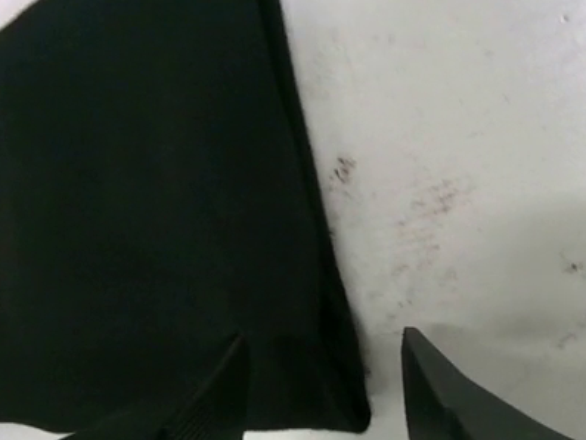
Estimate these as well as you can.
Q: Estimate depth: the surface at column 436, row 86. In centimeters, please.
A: Maybe 14.5 centimeters.
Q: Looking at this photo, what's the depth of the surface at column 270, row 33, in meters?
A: Depth: 0.174 meters.
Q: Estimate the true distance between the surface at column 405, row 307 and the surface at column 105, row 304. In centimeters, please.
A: Estimated: 13.8 centimeters.
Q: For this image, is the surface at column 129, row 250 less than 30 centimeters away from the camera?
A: yes
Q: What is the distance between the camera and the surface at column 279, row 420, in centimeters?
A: About 19.2 centimeters.
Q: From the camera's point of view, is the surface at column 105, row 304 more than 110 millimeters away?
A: yes
